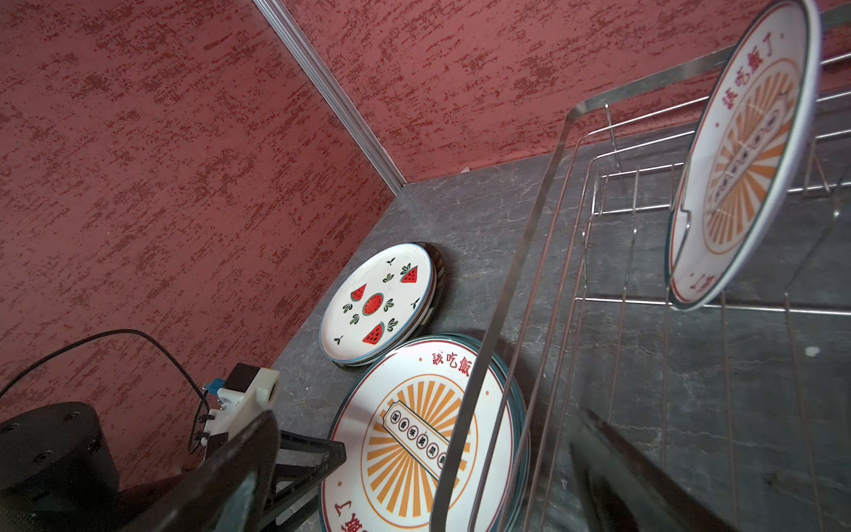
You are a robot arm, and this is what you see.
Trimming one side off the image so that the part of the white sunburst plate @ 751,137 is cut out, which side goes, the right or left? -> right
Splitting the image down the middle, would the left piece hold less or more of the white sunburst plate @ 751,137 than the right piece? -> less
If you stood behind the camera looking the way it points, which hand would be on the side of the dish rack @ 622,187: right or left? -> right
